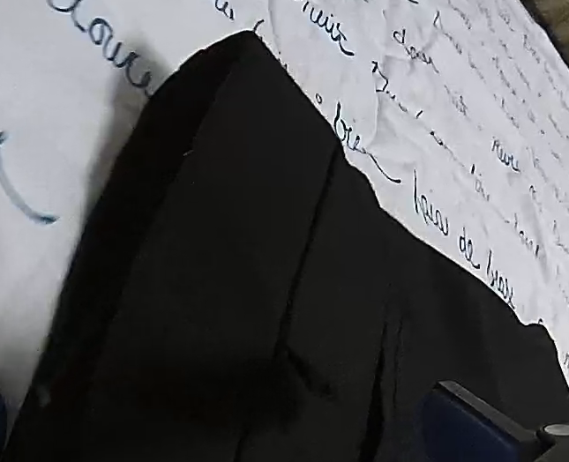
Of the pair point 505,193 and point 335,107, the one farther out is point 505,193.
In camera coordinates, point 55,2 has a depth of 17.7cm.
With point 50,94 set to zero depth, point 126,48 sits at 2.9cm.
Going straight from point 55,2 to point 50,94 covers 3.4cm.
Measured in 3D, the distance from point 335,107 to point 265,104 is 10.4cm.
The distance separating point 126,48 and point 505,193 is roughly 31.7cm.
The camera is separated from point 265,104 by 19.6cm.
